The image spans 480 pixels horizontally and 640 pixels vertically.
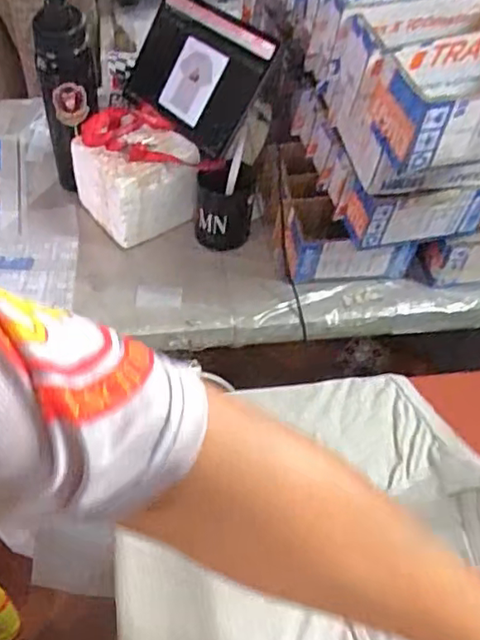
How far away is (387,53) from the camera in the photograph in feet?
2.067

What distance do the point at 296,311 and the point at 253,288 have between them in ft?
0.235

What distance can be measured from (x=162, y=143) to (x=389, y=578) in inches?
28.43

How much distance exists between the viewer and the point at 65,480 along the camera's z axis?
0.728 feet

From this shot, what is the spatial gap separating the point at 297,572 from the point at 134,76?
2.898ft

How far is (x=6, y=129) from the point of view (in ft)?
3.594

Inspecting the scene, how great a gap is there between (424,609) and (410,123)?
0.466m

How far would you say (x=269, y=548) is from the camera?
10.47 inches

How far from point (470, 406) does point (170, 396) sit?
0.434 meters

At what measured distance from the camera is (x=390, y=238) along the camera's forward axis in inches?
31.28

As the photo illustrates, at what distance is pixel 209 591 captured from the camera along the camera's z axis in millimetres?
439

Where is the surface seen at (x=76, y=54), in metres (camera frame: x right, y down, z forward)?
(-0.231, -0.350, 0.834)

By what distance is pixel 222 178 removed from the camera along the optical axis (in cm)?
86.0

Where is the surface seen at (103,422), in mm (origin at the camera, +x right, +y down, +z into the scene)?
(-56, 43, 227)

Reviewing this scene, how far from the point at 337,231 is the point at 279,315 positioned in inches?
5.02

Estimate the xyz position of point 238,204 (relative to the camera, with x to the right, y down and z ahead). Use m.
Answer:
(-0.012, -0.149, 0.860)

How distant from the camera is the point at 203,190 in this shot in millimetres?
857

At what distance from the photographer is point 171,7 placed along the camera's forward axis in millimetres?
922
